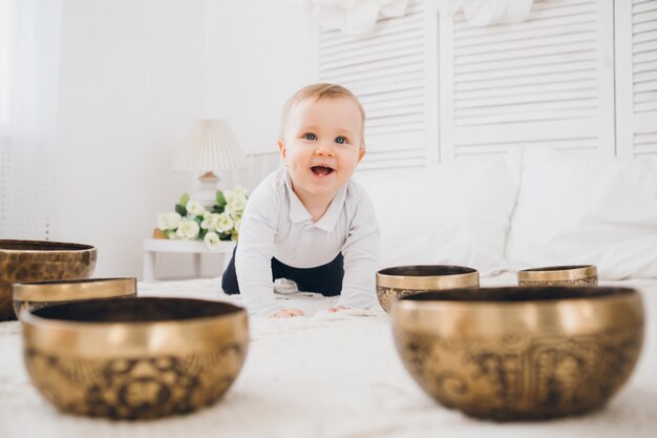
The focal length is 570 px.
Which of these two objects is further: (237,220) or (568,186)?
(237,220)

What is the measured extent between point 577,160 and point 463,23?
3.39ft

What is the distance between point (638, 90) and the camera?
236 cm

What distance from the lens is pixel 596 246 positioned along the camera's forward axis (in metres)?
1.79

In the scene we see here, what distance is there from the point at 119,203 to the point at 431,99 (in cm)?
181

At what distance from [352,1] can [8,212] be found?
1.88m

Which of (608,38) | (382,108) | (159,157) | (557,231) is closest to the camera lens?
(557,231)

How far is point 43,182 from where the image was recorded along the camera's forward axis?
265cm

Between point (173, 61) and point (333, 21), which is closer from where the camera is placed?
point (333, 21)

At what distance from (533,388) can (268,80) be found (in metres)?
3.29

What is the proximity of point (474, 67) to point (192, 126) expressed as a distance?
5.07 ft

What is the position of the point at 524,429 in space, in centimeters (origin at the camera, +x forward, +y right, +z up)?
(41, 14, -15)

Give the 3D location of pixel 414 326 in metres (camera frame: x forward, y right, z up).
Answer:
(0.43, 0.06, -0.08)

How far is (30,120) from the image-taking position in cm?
263

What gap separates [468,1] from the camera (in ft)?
8.60

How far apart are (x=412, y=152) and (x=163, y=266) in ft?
5.50

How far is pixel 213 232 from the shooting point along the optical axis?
9.00 ft

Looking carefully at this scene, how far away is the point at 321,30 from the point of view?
3133 millimetres

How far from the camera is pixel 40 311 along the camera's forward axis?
0.52m

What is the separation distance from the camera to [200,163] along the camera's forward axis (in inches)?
123

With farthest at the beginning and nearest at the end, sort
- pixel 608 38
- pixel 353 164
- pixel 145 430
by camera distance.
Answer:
pixel 608 38
pixel 353 164
pixel 145 430

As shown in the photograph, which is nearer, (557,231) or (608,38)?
(557,231)

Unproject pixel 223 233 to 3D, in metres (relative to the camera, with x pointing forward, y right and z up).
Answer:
(2.83, -0.52, -0.07)
